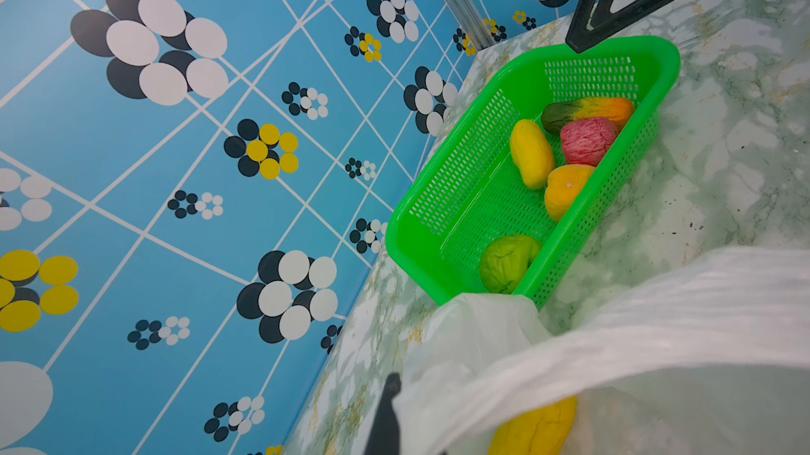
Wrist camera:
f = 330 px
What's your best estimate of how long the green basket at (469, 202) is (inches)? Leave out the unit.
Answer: 14.5
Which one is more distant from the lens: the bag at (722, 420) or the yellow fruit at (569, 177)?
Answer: yellow fruit
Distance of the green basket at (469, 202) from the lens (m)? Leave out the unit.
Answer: 0.563
